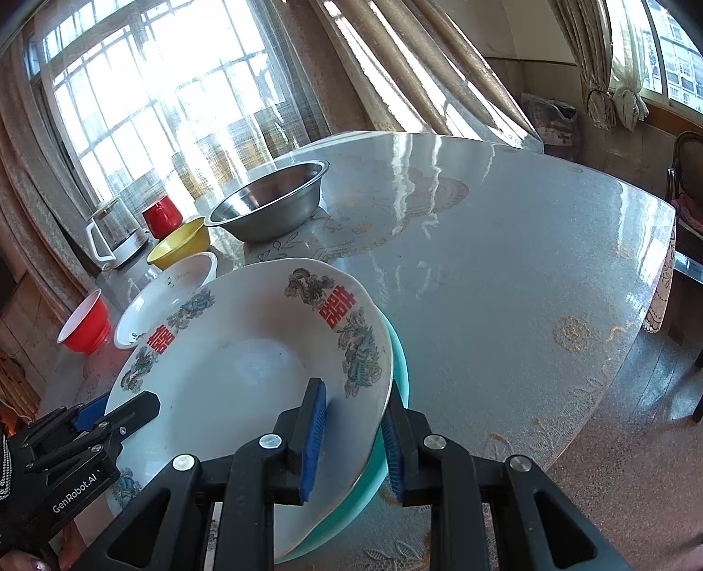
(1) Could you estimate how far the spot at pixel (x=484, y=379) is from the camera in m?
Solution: 0.132 m
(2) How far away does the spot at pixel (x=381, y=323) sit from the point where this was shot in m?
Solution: 0.124 m
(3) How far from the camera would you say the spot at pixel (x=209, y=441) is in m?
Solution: 0.139 m
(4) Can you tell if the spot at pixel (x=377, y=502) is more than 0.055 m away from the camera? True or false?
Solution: true
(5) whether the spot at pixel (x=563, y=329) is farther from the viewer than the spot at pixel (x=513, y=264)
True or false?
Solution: false
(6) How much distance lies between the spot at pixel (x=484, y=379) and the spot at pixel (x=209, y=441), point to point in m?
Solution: 0.162 m
